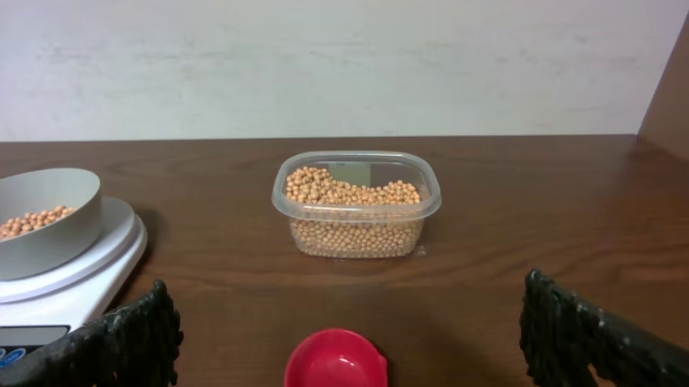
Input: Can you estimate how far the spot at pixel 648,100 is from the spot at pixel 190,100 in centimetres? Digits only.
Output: 78.8
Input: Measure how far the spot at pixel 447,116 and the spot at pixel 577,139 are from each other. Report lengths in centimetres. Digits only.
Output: 23.2
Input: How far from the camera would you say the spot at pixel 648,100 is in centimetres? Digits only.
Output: 60.4
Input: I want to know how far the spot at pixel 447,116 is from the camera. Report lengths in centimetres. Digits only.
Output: 60.7
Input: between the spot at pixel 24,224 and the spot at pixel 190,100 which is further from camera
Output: spot at pixel 190,100
